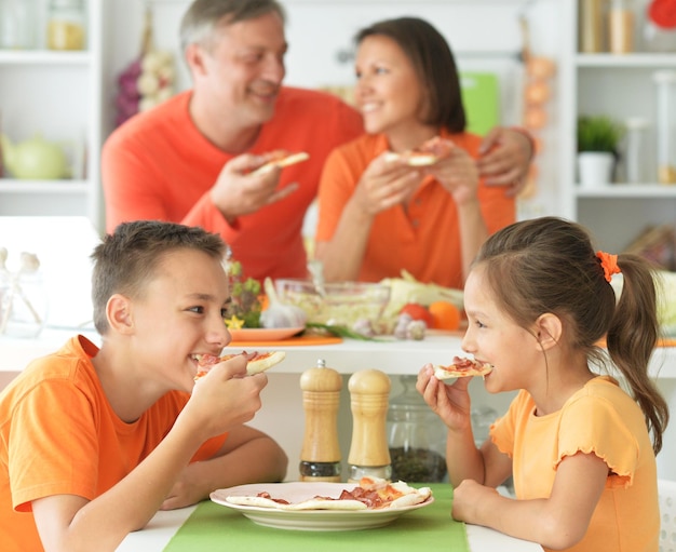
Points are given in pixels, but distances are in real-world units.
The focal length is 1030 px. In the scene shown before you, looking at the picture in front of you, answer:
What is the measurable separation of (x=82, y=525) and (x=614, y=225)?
11.9 ft

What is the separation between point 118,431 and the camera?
149 centimetres

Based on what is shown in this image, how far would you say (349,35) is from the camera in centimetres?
446

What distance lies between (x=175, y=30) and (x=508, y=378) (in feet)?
11.3

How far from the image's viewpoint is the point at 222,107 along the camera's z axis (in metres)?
3.17

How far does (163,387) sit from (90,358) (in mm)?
117

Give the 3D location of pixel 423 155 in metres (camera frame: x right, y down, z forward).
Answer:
(0.23, -0.32, 2.75)

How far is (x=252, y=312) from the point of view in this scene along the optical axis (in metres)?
1.98

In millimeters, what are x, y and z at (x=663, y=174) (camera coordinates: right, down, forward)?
(1345, -419, 4273)

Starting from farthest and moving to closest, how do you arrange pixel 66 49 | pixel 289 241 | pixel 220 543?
pixel 66 49, pixel 289 241, pixel 220 543

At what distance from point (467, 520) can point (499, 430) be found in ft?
1.07

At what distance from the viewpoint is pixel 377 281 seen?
2984 mm

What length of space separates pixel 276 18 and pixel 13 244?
1374mm

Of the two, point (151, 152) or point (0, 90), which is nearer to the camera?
point (151, 152)

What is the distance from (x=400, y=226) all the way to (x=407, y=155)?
0.95 ft

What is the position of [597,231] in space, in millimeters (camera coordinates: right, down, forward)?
(1129, -193, 4496)

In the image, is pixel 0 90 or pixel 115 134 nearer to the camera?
pixel 115 134

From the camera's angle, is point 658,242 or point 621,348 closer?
point 621,348

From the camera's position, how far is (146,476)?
4.17ft

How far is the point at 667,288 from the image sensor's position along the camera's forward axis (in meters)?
2.10

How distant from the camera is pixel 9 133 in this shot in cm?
449

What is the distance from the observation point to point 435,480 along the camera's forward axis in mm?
1777

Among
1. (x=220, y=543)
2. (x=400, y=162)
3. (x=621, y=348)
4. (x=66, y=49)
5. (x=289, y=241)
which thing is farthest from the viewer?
(x=66, y=49)
